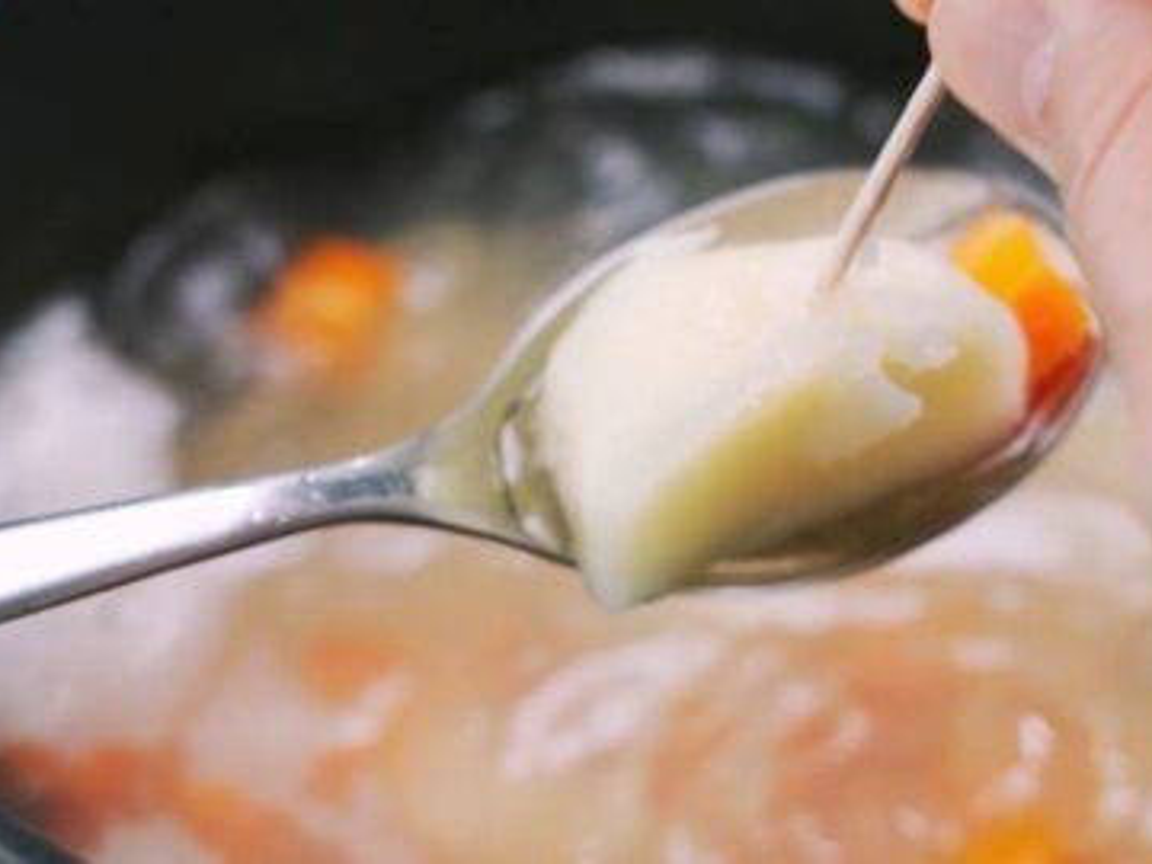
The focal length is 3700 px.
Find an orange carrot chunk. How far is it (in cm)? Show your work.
Location: (1025, 289)
Edges: (980, 219), (1070, 360)
Apparent size = √((1070 - 980)² + (360 - 219)²) = 167 px
Actual size ≈ 1.5 cm
Distance from the camera = focal length · actual size / apparent size = 3700 · 1.5 / 167 = 33.2 cm
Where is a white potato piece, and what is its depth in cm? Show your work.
Location: (763, 401)
Edges: (552, 465), (1012, 318)
Apparent size = √((1012 - 552)² + (465 - 318)²) = 483 px
Actual size ≈ 4.2 cm
Distance from the camera = focal length · actual size / apparent size = 3700 · 4.2 / 483 = 32.2 cm
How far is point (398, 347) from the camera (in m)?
0.408
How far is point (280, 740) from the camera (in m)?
0.365
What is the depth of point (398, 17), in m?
0.416
